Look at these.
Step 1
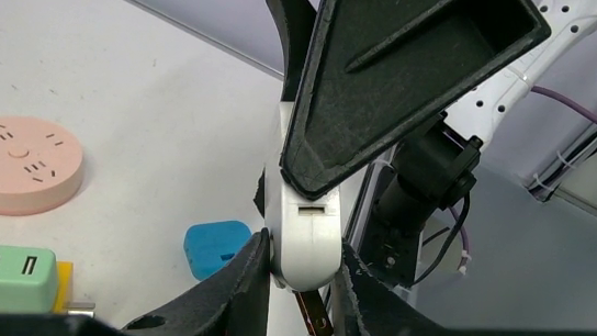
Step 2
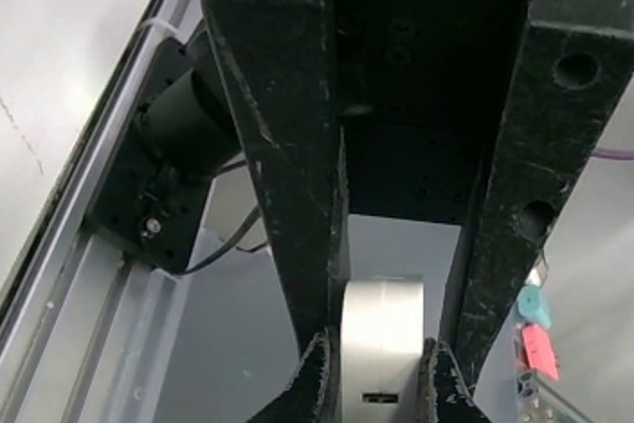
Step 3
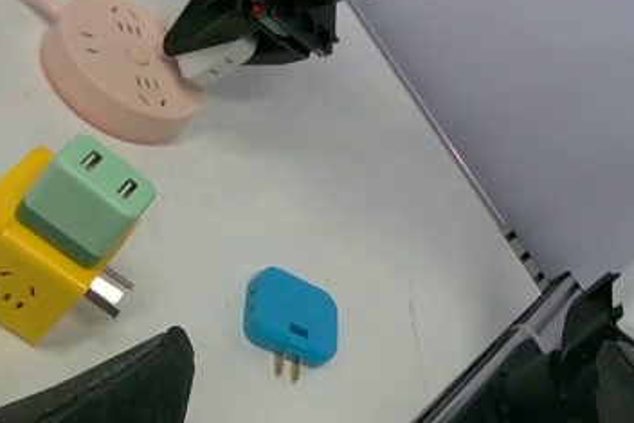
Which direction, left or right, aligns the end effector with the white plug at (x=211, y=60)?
Left.
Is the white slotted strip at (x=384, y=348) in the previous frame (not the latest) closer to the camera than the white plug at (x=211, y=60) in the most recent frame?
Yes.
